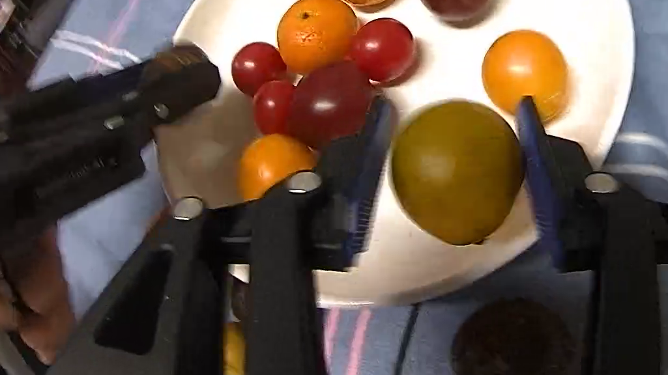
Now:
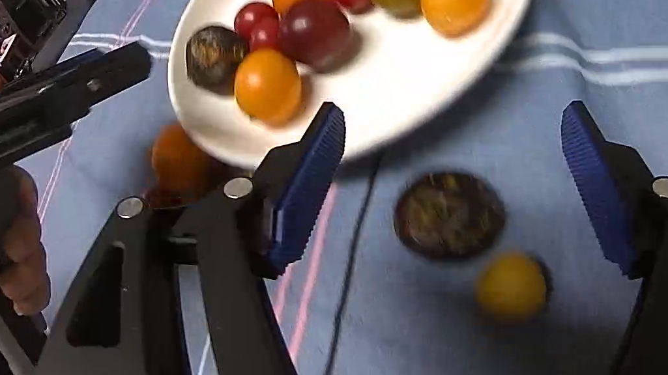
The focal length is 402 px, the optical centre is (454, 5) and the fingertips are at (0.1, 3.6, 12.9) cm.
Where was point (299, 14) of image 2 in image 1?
[318, 91]
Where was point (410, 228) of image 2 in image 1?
[466, 361]
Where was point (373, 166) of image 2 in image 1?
[416, 301]
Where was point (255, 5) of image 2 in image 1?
[260, 49]
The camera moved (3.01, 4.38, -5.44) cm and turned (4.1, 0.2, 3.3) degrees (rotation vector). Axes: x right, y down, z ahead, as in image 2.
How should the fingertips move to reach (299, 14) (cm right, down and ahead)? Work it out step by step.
Match in image 1: (318, 91)
Lens distortion: small
Without the rotation = (318, 91) rotated by (-4.1, -0.2, -3.3) degrees = (320, 130)
Disparity in y = 130 - 14 = 116 px
Pixels from centre = 130 - 5 = 125 px
Depth = (focal length × move down - pixels from centre × move ahead) / disparity = (402 × 4.38 - 125 × (-5.44)) / 116 = (1760.76 - (-680)) / 116 = 2440.76 / 116 = 21.0 cm
Right of the camera ≈ -8.5 cm
Down from the camera ≈ 0.5 cm
Offset = (right, down, depth) - fingertips = (-8.5, 0.5, 21.0) - (0.1, 3.6, 12.9) = (-8.6, -3.1, 8.1) cm
Would the fingertips close on that exact spot? no
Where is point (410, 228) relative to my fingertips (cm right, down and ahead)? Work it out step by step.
Match in image 1: (466, 361)
Lens distortion: too large to triangulate
Depth ≈ 13.8 cm
Right of the camera ≈ -1.7 cm
Down from the camera ≈ 8.6 cm
Offset = (right, down, depth) - fingertips = (-1.7, 8.6, 13.8) - (0.1, 3.6, 12.9) = (-1.8, 5.0, 0.9) cm
Would the fingertips close on that exact spot? no
